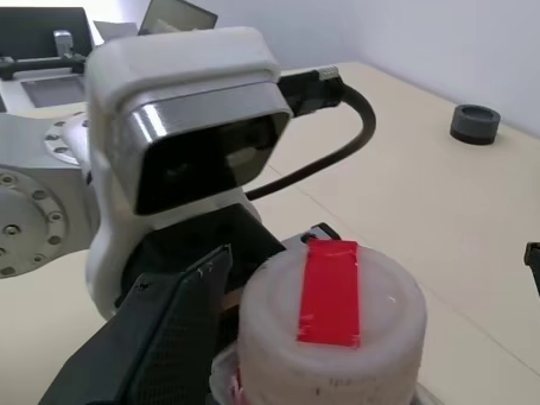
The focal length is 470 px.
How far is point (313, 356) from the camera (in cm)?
8.6
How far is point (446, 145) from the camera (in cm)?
61.6
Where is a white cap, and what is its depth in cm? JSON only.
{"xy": [329, 396], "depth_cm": 8.6}
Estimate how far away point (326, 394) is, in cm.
8.6
